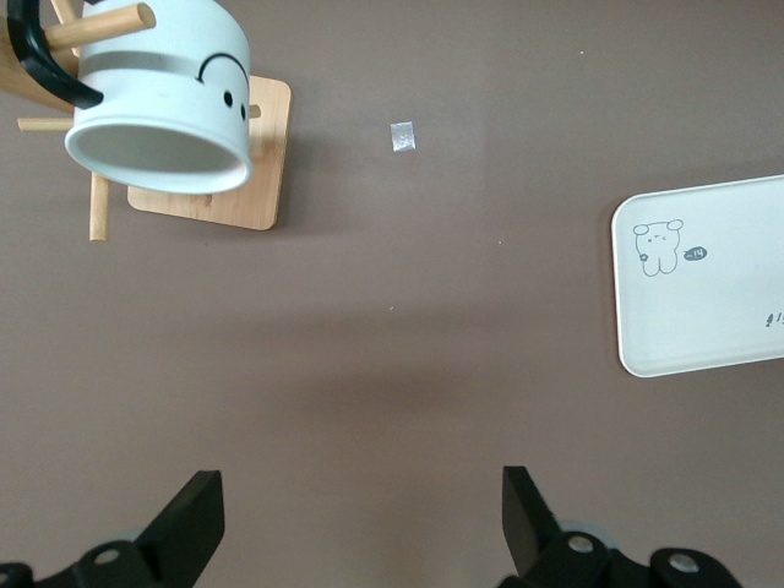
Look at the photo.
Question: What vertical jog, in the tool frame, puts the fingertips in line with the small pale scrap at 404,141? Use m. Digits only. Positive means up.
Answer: 0.204

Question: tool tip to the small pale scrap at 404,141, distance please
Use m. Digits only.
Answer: 0.431

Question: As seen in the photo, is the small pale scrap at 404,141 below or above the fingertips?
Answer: above

